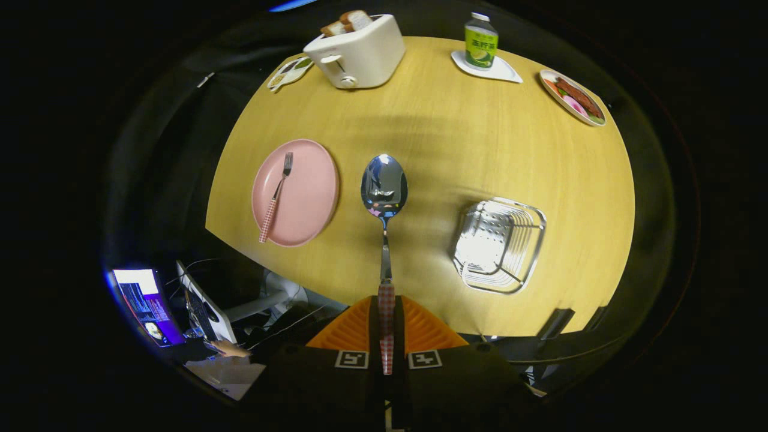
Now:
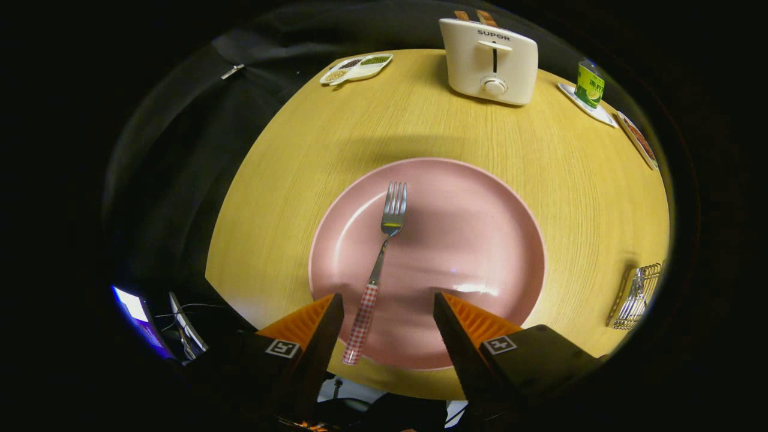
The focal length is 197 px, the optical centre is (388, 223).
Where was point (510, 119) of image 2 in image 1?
[366, 98]
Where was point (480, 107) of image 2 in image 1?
[349, 94]
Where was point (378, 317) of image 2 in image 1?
[277, 219]
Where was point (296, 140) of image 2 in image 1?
[252, 135]
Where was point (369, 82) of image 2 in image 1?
[295, 84]
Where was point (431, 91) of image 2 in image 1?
[324, 89]
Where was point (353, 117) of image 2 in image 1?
[279, 116]
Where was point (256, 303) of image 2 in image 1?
[234, 229]
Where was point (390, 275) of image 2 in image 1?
[282, 198]
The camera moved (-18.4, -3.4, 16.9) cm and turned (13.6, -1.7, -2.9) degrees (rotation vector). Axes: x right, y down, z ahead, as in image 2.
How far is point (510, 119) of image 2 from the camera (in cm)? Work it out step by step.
Same point in image 1: (366, 98)
Lens distortion: too large to triangulate
Depth ~ 19.0 cm
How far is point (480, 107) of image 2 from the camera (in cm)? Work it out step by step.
Same point in image 1: (349, 94)
Lens distortion: too large to triangulate
Depth ~ 20.6 cm
